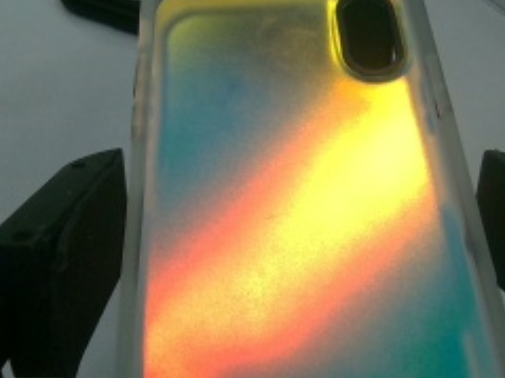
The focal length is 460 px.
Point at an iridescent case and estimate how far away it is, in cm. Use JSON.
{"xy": [311, 313], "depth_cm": 7.9}
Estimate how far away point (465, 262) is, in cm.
8.2
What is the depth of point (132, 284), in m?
0.083
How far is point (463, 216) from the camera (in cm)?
8.6
